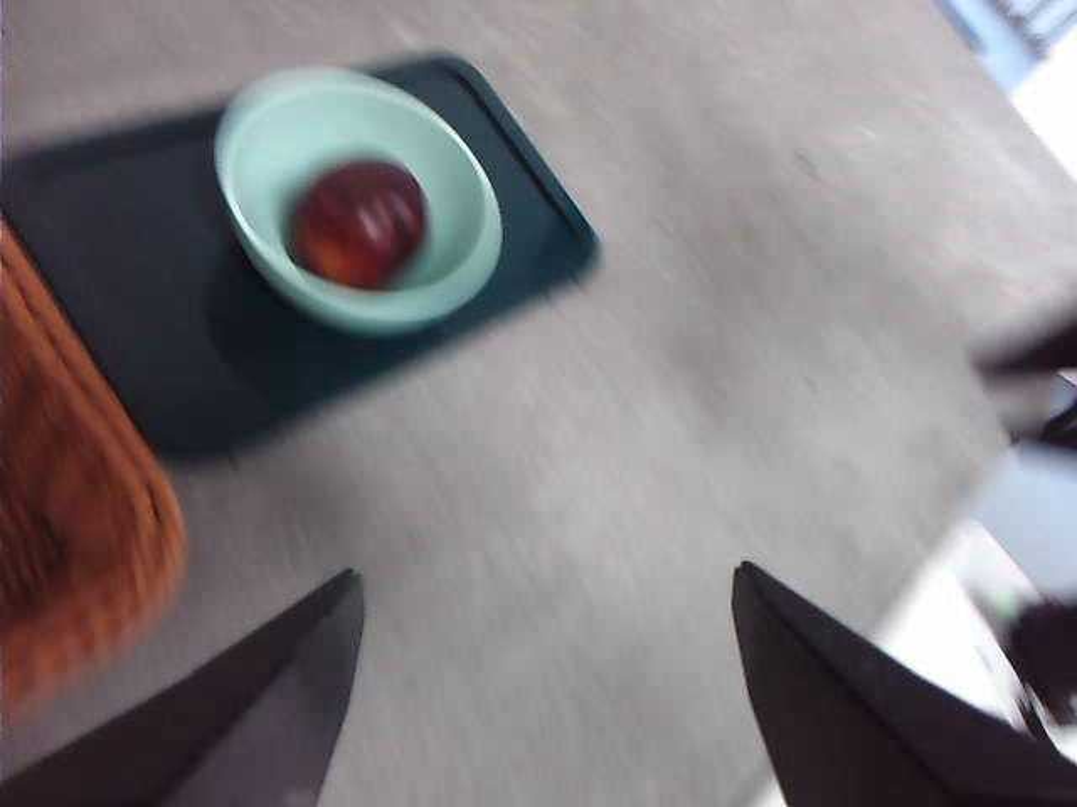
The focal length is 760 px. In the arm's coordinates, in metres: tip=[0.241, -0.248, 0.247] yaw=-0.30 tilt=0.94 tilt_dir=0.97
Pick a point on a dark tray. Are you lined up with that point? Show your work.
Dark tray: pixel (211, 360)
Going straight down, the gripper lands at: (342, 744)
Error right in the image ≈ -0.079 m
Error up in the image ≈ 0.150 m
Image right, in the arm's axes = (cos(yaw), sin(yaw)) = (cos(-0.30), sin(-0.30)) = (0.955, -0.296)
Image up, in the arm's axes = (-sin(yaw), cos(yaw)) = (0.296, 0.955)
Move = error right * image right + error up * image up = -0.079 * (0.955, -0.296) + 0.150 * (0.296, 0.955) = (-0.031, 0.167) m
Goal = tip + move = (0.241, -0.248) + (-0.031, 0.167) = (0.210, -0.081) m
Length of the move = sqrt((-0.031)^2 + 0.167^2) = 0.170 m
Lined up (within 0.02 m)? 0.170 >= 0.02, so no
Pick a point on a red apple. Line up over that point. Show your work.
Red apple: pixel (360, 217)
Going straight down, the gripper lands at: (342, 744)
Error right in the image ≈ -0.030 m (measured parallel to the ground, though from here the point appears right of the landing spot)
Error up in the image ≈ 0.205 m
Image right, in the arm's axes = (cos(yaw), sin(yaw)) = (cos(-0.30), sin(-0.30)) = (0.955, -0.296)
Image up, in the arm's axes = (-sin(yaw), cos(yaw)) = (0.296, 0.955)
Move = error right * image right + error up * image up = -0.030 * (0.955, -0.296) + 0.205 * (0.296, 0.955) = (0.032, 0.205) m
Goal = tip + move = (0.241, -0.248) + (0.032, 0.205) = (0.273, -0.043) m
Length of the move = sqrt(0.032^2 + 0.205^2) = 0.207 m
Lined up to begin with (within 0.02 m)? 0.207 >= 0.02, so no
